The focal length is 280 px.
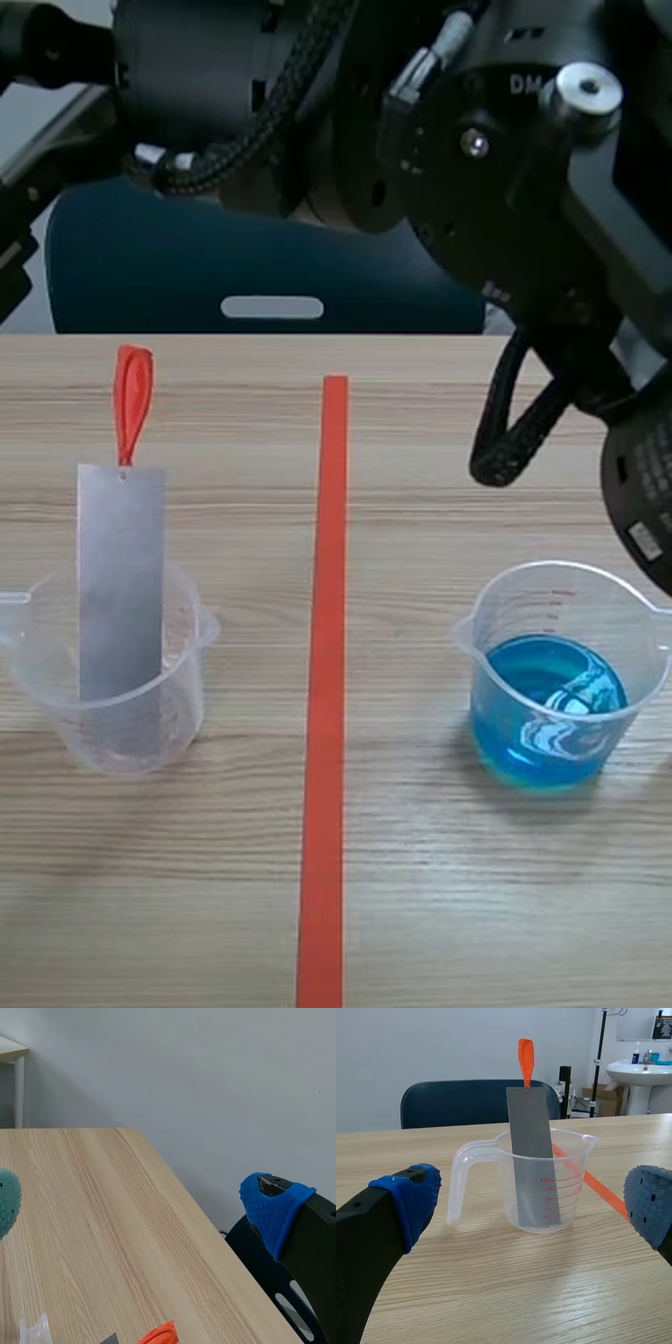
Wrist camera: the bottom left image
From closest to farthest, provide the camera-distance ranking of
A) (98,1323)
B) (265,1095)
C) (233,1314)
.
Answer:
1. (98,1323)
2. (233,1314)
3. (265,1095)

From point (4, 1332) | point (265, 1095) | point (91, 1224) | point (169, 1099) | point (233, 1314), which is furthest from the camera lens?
point (169, 1099)

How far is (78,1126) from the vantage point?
46.30 inches

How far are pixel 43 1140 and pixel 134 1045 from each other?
19.15 inches

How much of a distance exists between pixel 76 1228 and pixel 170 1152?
65.9 centimetres

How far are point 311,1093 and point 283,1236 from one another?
87.5 centimetres

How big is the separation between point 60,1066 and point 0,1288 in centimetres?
92.7

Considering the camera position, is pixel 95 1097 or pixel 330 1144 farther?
pixel 95 1097

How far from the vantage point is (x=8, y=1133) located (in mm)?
623

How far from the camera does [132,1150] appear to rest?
2.377ft

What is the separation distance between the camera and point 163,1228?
1.785 feet

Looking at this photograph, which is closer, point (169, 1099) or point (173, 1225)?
point (173, 1225)

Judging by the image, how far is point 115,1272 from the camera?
0.44 meters

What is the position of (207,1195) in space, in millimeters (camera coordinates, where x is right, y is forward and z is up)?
(161, 1136, -79)

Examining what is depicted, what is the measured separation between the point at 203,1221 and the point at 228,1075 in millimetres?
517

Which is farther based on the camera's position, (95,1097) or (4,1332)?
(95,1097)

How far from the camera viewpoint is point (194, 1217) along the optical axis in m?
0.60

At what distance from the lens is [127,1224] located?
523mm

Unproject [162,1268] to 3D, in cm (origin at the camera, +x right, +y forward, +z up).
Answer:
(-1.1, 47.2, -16.0)

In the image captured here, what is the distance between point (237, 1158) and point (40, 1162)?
0.69 meters

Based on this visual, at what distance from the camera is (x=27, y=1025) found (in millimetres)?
1005

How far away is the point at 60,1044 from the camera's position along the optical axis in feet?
3.29

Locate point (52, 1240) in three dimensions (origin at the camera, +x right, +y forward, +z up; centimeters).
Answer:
(-19.2, 44.5, -10.7)
